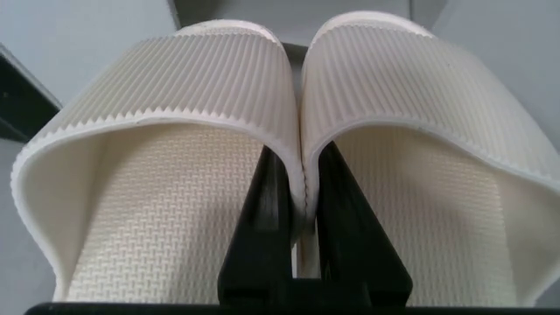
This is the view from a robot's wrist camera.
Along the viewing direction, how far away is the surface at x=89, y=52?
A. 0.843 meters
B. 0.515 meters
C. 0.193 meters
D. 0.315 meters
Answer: D.
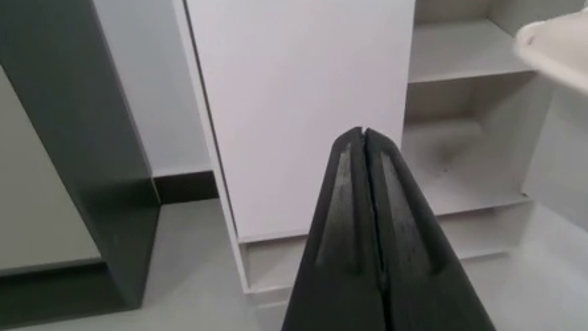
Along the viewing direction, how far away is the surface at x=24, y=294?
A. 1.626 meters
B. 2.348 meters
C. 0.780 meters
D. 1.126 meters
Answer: C.
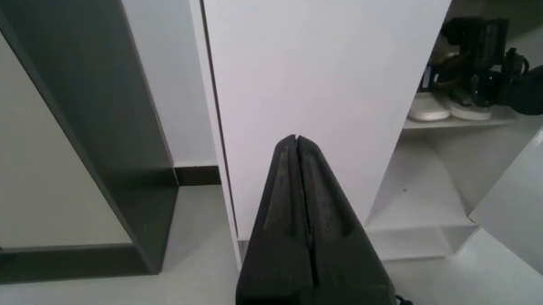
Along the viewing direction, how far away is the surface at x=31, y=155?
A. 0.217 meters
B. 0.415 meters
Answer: B.
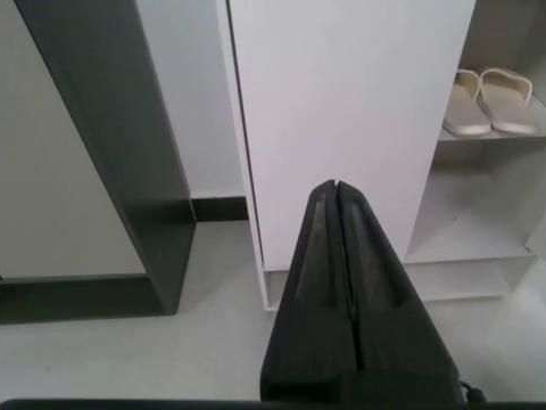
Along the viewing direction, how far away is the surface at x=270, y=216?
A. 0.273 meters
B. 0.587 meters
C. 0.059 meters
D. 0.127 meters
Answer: B.
